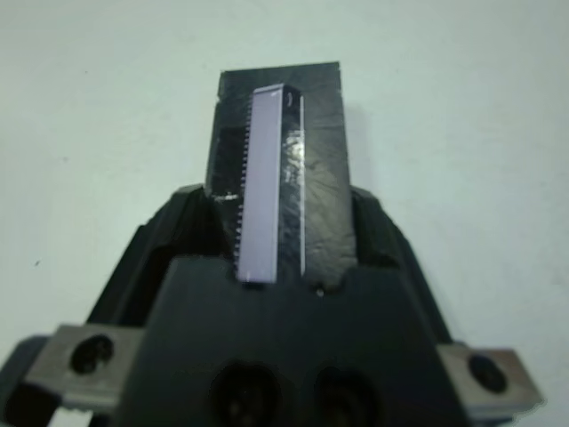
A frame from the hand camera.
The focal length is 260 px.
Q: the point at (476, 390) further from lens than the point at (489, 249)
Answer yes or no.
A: no
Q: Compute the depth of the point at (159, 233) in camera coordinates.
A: 8 centimetres
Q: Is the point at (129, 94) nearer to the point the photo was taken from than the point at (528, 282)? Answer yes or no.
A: no
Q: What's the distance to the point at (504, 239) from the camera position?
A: 11 centimetres
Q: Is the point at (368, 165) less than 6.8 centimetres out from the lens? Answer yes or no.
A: no
